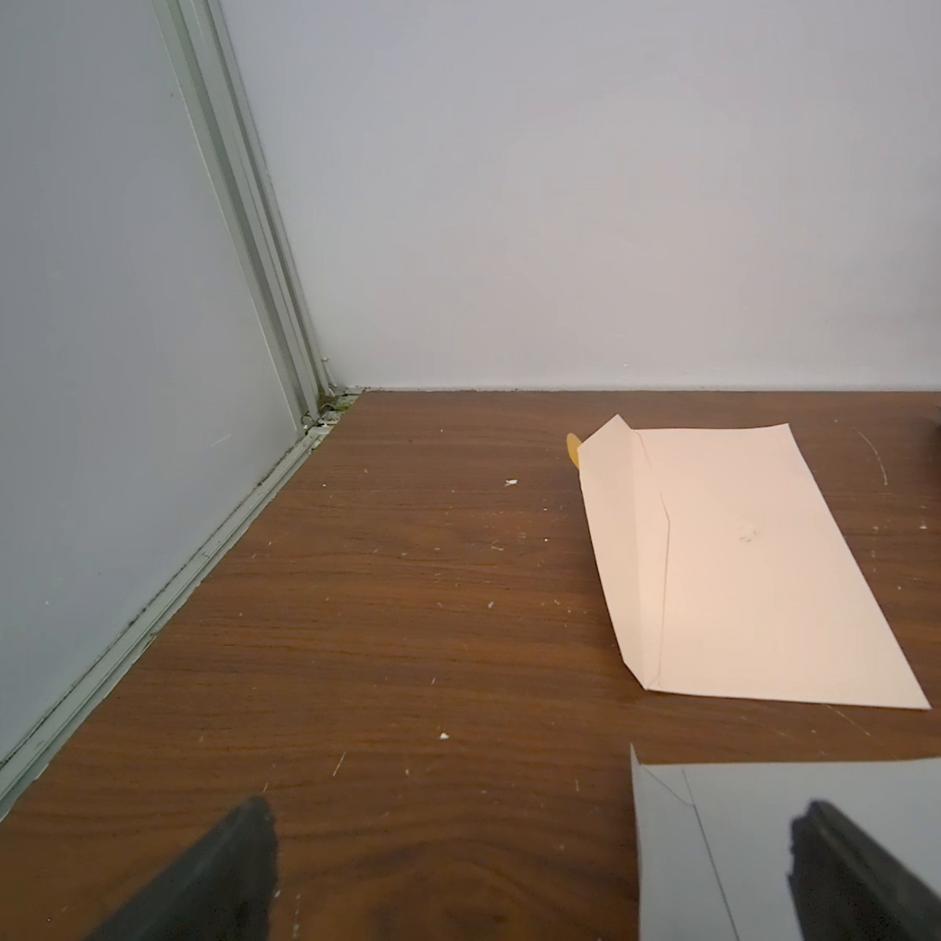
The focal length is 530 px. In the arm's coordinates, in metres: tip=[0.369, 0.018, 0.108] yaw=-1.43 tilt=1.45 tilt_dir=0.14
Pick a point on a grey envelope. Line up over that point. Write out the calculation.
Grey envelope: pixel (737, 821)
Spot straight below the gripper: below the image
Offset right in the image ≈ 0.068 m
Offset up in the image ≈ 0.044 m
Image right, in the arm's axes = (cos(yaw), sin(yaw)) = (cos(-1.43), sin(-1.43)) = (0.140, -0.990)
Image up, in the arm's axes = (-sin(yaw), cos(yaw)) = (0.990, 0.140)
Move = offset right × image right + offset up × image up = 0.068 × (0.140, -0.990) + 0.044 × (0.990, 0.140) = (0.053, -0.061) m
Goal = tip + move = (0.369, 0.018) + (0.053, -0.061) = (0.422, -0.043) m
Length of the move = √(0.053² + (-0.061)²) = 0.081 m
Already lined up (within 0.02 m)? 0.081 ≥ 0.02, so no
